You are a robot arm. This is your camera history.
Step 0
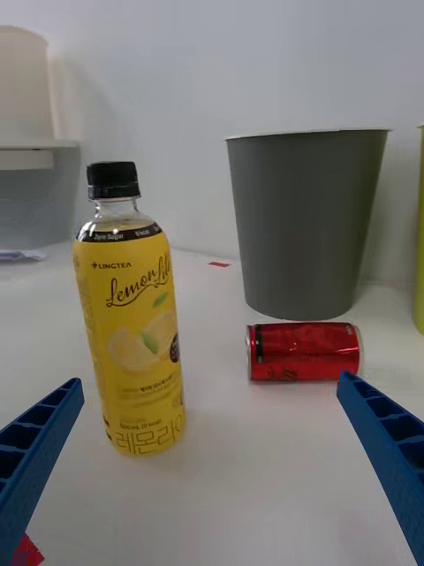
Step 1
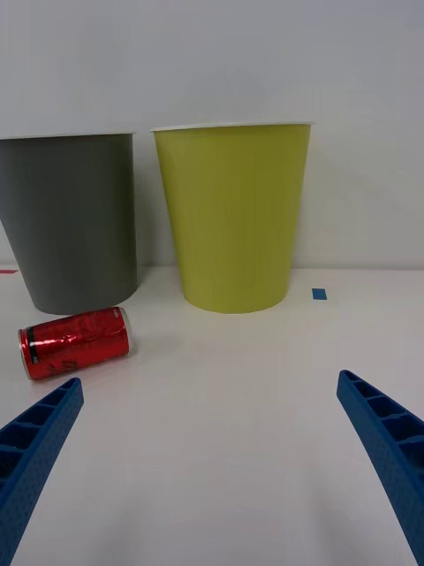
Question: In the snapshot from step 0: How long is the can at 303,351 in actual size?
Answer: It measures roughly 0.099 m.

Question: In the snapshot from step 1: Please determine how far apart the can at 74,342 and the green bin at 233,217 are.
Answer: roughly 0.219 m

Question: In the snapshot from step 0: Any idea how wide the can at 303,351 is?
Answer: 0.056 m wide.

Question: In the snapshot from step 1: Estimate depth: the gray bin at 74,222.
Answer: Estimated at 0.424 m.

